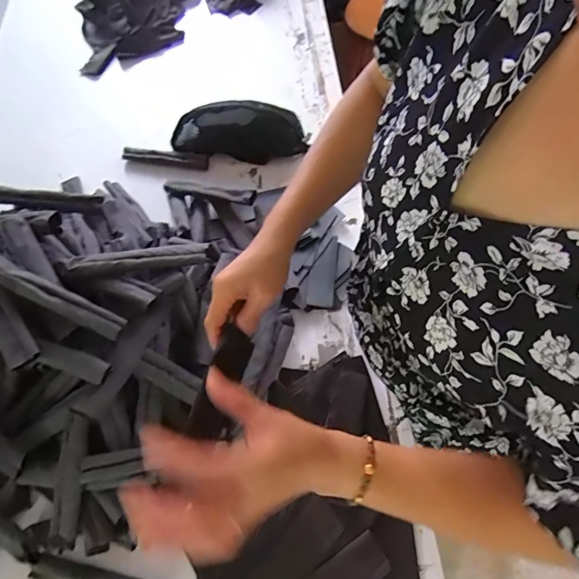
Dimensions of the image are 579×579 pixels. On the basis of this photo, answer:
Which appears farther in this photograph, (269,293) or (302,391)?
(302,391)

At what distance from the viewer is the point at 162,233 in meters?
0.763

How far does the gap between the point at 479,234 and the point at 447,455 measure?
0.219 meters

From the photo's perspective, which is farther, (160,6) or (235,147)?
(160,6)

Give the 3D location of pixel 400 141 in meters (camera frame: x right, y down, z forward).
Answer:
(0.084, -0.111, 0.312)

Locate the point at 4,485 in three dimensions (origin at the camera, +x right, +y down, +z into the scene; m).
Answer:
(-0.426, 0.292, 0.621)

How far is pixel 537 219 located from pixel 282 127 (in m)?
0.761

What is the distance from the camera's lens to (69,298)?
0.520 meters

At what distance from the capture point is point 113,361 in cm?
53.5

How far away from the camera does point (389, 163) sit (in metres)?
0.321

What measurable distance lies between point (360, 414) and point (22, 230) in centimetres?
54.0

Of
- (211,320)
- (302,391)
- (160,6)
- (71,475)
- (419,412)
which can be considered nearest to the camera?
(211,320)

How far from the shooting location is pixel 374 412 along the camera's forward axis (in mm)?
632

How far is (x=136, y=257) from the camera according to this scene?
0.577 meters

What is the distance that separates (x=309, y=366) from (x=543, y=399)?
0.455m

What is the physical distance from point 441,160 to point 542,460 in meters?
0.203

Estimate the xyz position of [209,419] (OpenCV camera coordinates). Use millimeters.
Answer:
(-73, 118, 377)

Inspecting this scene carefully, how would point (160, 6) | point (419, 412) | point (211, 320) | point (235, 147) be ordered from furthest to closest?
point (160, 6), point (235, 147), point (419, 412), point (211, 320)

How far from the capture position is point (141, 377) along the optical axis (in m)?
0.572

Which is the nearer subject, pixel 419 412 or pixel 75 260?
pixel 419 412

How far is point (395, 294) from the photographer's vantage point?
0.327 metres

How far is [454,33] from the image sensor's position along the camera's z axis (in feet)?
0.876

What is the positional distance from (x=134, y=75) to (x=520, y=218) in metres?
1.167
